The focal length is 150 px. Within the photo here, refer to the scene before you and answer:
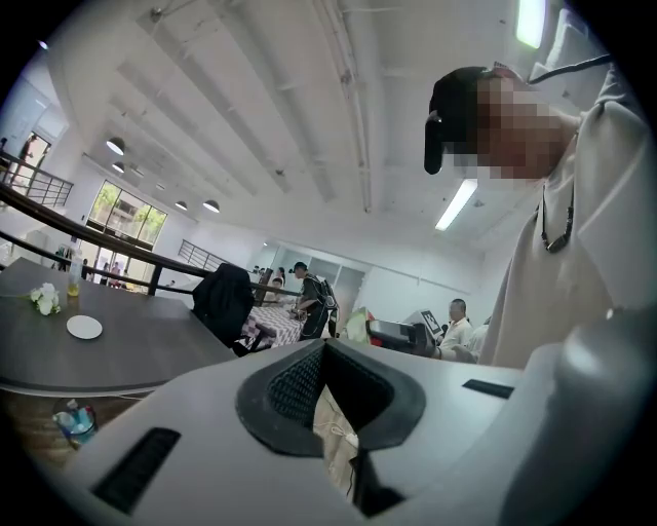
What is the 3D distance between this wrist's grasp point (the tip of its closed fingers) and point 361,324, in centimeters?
14.4

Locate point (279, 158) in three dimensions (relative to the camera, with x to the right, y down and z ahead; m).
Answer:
(-1.021, -2.321, 3.037)

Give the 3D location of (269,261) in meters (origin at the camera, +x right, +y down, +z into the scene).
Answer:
(-1.961, -0.022, 5.276)

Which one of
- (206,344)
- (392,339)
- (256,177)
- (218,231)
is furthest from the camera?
(218,231)

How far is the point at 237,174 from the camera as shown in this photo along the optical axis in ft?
12.138

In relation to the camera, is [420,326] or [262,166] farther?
[262,166]

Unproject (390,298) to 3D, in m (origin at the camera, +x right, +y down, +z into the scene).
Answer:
(1.292, 0.722, 2.901)

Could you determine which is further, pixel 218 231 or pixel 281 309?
pixel 218 231

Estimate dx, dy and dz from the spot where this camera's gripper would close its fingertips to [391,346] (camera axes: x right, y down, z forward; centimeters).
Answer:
(10.4, 9.0, 12.3)

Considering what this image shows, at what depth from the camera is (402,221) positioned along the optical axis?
3129mm

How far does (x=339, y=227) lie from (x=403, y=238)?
147.8 centimetres

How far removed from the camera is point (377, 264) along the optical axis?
313.8cm

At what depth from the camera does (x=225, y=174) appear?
367.4 centimetres

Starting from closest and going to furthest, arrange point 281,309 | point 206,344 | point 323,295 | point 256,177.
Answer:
point 206,344 → point 323,295 → point 281,309 → point 256,177

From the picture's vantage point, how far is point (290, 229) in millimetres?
4027

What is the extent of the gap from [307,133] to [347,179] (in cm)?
119.9

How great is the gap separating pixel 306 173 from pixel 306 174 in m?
0.072

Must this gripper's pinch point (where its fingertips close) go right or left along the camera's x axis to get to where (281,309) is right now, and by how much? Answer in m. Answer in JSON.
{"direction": "left", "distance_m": 0.649}

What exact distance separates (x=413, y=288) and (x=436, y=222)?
1.328 meters

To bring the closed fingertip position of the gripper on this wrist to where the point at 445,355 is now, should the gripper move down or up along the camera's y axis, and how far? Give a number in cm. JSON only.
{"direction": "down", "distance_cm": 13.9}

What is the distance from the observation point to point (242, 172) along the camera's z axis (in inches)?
145.83

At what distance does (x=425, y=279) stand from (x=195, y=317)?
3.377 meters

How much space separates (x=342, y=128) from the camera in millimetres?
1938

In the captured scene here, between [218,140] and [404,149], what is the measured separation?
154.36 inches

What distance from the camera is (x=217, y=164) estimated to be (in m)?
3.336

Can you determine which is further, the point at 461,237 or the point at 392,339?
the point at 461,237

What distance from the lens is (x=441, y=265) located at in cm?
264.2
